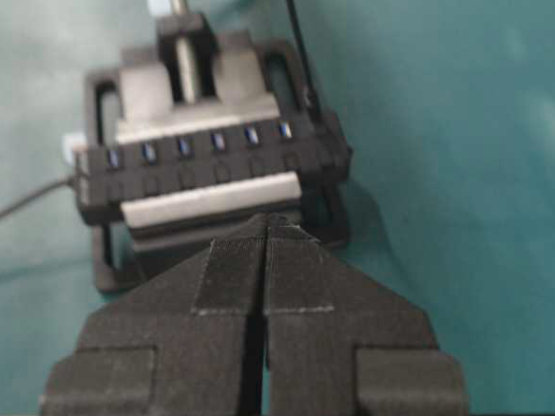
From where the camera is, is the point at (543, 382) the more distant one compared to the point at (529, 162)? Write 1 for yes and 0 for no. Answer: 0
In the actual world, the point at (492, 117) is how far from the point at (530, 99)? Answer in centimeters. Answer: 3.5 cm
What's the depth to the point at (419, 223)? Answer in centimeters. Answer: 40.5 cm
What's the distance from my viewpoint to the point at (530, 99)? Answer in centimeters. Answer: 45.8 cm
Camera distance of the point at (415, 134)? Answer in centimeters. Answer: 44.4 cm
In this picture, how far from the camera is the point at (477, 358)? Answer in centimeters. Answer: 35.4 cm
